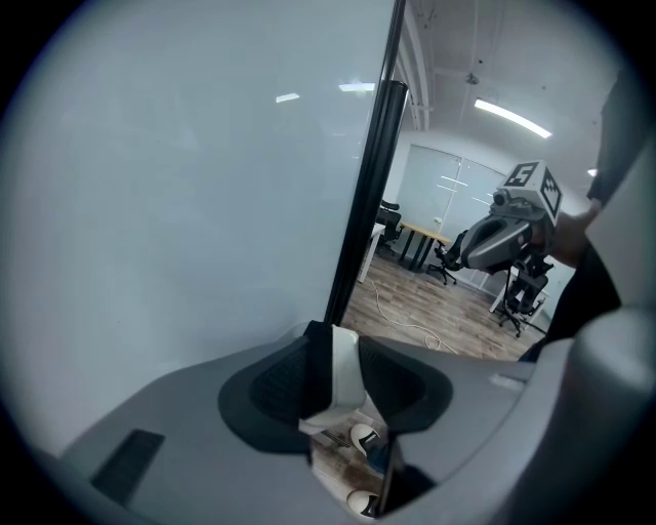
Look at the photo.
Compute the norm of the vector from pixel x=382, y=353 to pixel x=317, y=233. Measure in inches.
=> 3in.
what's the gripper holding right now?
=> it's holding a white and black block that looks like a whiteboard eraser.
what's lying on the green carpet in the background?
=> the floor isn't green carpet, it's wood-look flooring with a white cable lying on it.
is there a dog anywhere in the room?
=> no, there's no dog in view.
